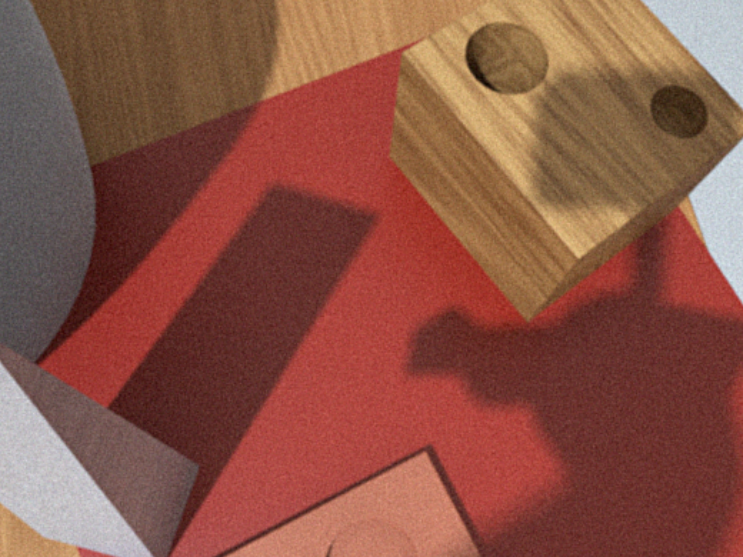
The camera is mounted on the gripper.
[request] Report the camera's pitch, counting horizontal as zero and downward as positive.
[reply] 69 degrees
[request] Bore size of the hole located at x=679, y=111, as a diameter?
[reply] 2.4 cm
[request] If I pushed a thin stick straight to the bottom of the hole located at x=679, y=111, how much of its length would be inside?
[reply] 1.3 cm
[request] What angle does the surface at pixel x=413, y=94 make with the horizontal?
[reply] 90 degrees
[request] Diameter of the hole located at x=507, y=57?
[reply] 3.3 cm
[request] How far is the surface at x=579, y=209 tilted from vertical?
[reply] 90 degrees
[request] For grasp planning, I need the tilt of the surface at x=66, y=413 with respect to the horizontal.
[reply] 90 degrees
